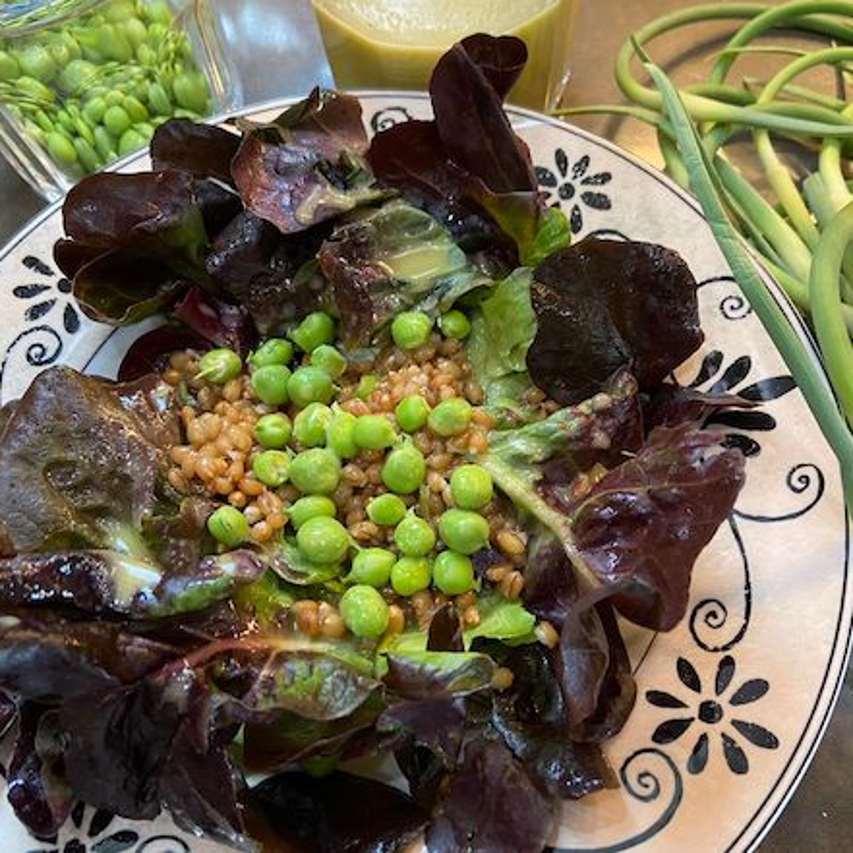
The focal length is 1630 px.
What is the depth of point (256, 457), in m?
0.405
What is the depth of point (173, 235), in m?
0.415
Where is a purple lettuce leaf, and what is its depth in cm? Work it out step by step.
Position in the image: (610, 316)
Endpoints: (529, 356), (691, 277)
Apparent size = √((691 − 529)² + (356 − 277)²) = 180 px
Real size ≈ 4.4 cm
Distance from the camera = focal length × real size ÷ apparent size = 1630 × 4.4 ÷ 180 = 39.8 cm
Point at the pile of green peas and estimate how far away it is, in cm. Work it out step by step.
Position in the image: (337, 441)
Endpoints: (279, 337), (441, 592)
Apparent size = √((441 − 279)² + (592 − 337)²) = 302 px
Real size ≈ 7.4 cm
Distance from the camera = focal length × real size ÷ apparent size = 1630 × 7.4 ÷ 302 = 39.9 cm
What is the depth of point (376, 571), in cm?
38.5
